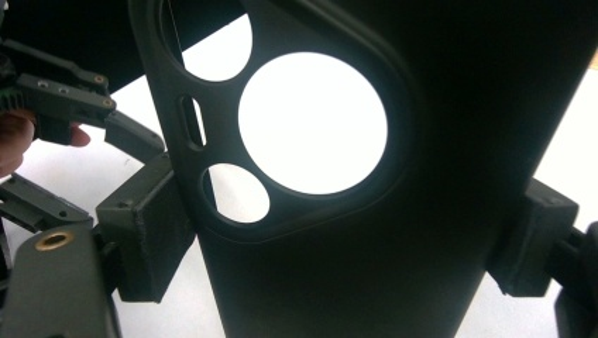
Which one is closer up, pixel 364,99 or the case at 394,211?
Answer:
the case at 394,211
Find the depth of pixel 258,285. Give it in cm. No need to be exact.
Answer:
roughly 9 cm
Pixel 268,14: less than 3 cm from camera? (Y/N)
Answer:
N
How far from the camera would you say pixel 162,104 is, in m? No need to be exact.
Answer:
roughly 0.07 m
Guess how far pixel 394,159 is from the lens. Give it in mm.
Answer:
roughly 70 mm
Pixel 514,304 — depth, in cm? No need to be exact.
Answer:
roughly 18 cm
